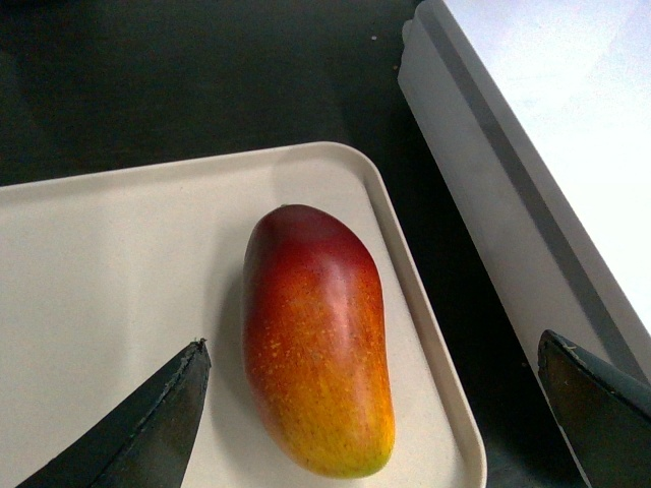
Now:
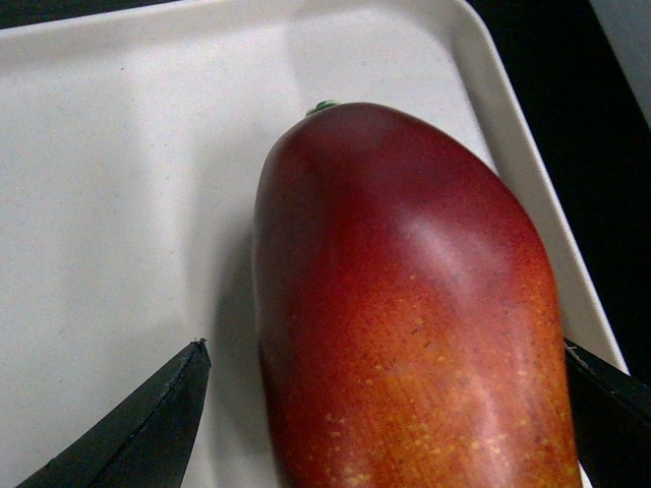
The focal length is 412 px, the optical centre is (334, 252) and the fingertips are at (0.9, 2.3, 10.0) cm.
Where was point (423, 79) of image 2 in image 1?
[347, 196]
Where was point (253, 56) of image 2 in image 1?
[251, 183]
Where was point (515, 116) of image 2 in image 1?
[391, 214]
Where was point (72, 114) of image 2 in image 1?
[152, 209]
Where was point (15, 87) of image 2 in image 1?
[124, 195]
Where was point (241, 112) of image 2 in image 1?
[243, 210]
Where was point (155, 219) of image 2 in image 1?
[191, 265]
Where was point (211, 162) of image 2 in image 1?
[224, 235]
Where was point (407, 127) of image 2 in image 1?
[318, 213]
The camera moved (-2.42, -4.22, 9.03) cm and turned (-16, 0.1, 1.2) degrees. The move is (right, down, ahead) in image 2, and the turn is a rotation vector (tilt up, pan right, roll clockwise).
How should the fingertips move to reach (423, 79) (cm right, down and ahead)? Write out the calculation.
Same point in image 1: (347, 196)
Lens distortion: small
Without the rotation = (347, 196) rotated by (16, -0.1, -1.2) degrees = (345, 71)
Disparity in x = 345 - 423 = -78 px
Pixels from centre = 345 - 334 = 11 px
Depth = (focal length × move right - pixels from centre × move ahead) / disparity = (412 × (-2.42) - 11 × 9.03) / (-78) = (-997.04 - 99.33) / (-78) = -1096.37 / (-78) = 14.1 cm
Right of the camera = (x - centre x) × depth / focal length = (423 - 334) × 14.1 / 412 = 3.0 cm
Down from the camera = (y - centre y) × depth / focal length = (79 - 252) × 14.1 / 412 = -5.9 cm
Offset = (right, down, depth) - fingertips = (3.0, -5.9, 14.1) - (0.9, 2.3, 10.0) = (2.1, -8.2, 4.1) cm
Would the fingertips close on that exact spot? no
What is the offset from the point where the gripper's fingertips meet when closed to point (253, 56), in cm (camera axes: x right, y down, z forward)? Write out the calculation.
Same point in image 1: (251, 183)
Lens distortion: small, but the point shifts too little to triangulate reliably
Depth by eye ≈ 13.3 cm
Right of the camera = (x - centre x) × depth / focal length = (253 - 334) × 13.3 / 412 = -2.6 cm
Down from the camera = (y - centre y) × depth / focal length = (56 - 252) × 13.3 / 412 = -6.3 cm
Offset = (right, down, depth) - fingertips = (-2.6, -6.3, 13.3) - (0.9, 2.3, 10.0) = (-3.5, -8.6, 3.3) cm
Would the fingertips close on that exact spot? no
